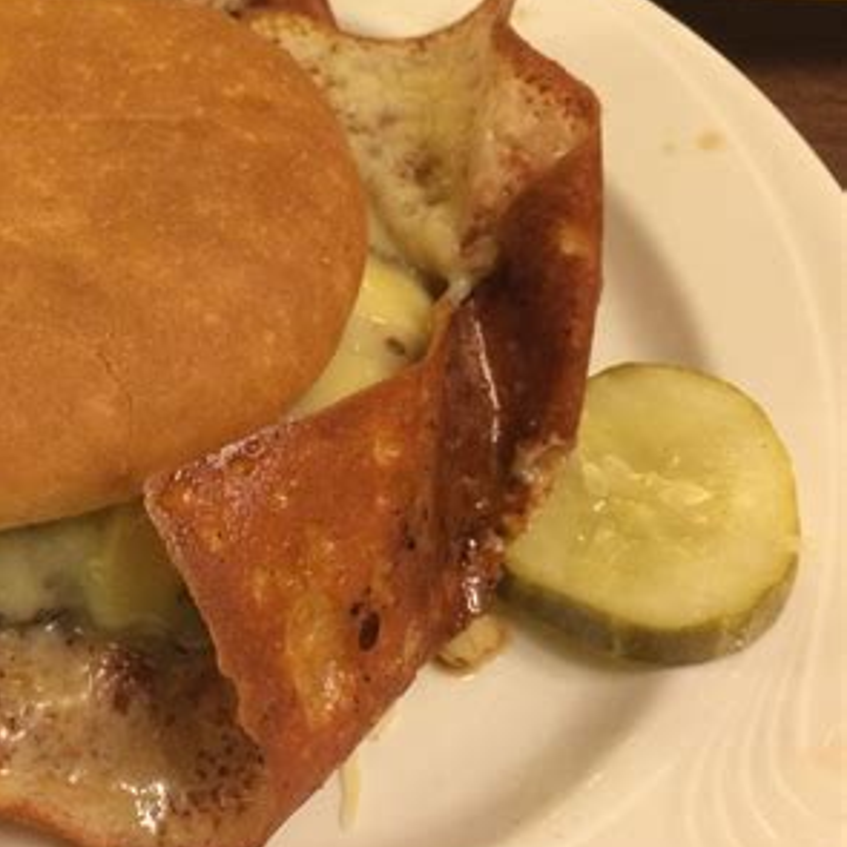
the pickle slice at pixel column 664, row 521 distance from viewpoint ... 390 mm.
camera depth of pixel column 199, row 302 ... 367 mm.
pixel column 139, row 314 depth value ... 365 mm.
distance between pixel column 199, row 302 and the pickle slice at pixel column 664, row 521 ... 83 mm.
